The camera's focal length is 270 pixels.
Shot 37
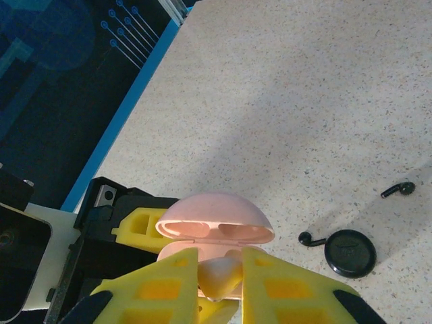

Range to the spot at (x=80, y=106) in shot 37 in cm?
About 63.2 cm.

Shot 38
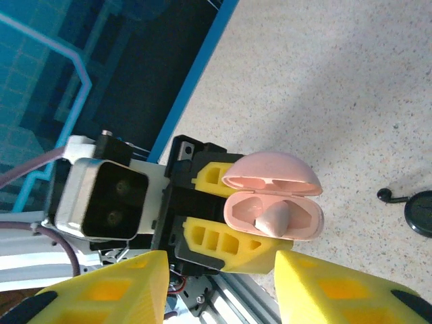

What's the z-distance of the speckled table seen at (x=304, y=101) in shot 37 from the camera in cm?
About 40.2 cm.

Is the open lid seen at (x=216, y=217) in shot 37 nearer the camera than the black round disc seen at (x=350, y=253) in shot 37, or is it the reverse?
The open lid.

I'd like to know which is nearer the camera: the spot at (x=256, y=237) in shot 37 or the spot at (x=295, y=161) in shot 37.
The spot at (x=256, y=237) in shot 37.

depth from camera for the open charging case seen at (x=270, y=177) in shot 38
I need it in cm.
About 12.2 cm.

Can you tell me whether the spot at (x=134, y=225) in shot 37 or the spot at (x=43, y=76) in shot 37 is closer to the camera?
The spot at (x=134, y=225) in shot 37.

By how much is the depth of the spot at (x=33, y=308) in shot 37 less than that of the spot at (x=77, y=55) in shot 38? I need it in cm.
43.1 cm.

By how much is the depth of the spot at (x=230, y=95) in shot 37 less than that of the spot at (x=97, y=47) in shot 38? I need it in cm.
9.1 cm.

